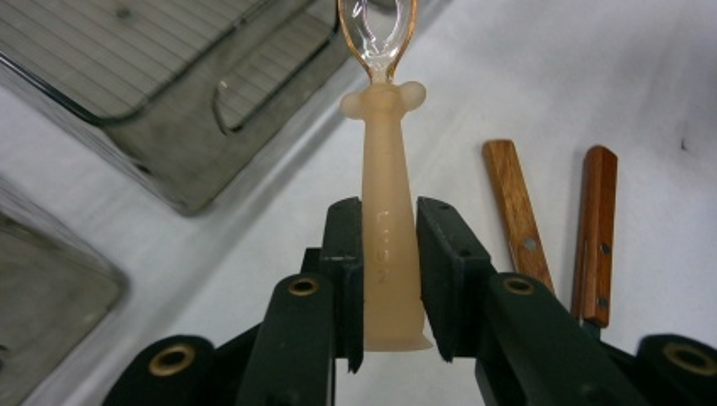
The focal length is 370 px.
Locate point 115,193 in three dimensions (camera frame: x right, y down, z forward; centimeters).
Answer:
(-11.9, -0.5, 17.8)

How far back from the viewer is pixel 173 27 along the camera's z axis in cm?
22.4

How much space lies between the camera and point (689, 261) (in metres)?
0.19

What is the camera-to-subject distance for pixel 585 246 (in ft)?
0.59

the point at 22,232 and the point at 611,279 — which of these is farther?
the point at 611,279

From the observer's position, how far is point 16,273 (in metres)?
0.10

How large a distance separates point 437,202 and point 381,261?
0.85 inches

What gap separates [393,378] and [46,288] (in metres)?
0.13

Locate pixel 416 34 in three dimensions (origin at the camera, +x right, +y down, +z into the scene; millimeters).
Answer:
(38, -111, 241)

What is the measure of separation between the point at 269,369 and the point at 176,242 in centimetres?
14.2

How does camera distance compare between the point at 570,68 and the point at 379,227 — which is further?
the point at 570,68

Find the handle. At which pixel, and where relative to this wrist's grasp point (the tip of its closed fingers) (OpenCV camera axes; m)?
[386,210], offset (-0.003, -0.006, -0.027)

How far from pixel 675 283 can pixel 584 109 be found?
0.11 m

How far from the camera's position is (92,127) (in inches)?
4.29

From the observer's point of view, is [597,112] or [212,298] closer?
[212,298]

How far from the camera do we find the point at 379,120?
0.10 m

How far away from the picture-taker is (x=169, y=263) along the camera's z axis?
0.17 metres

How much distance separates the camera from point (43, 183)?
0.18 metres
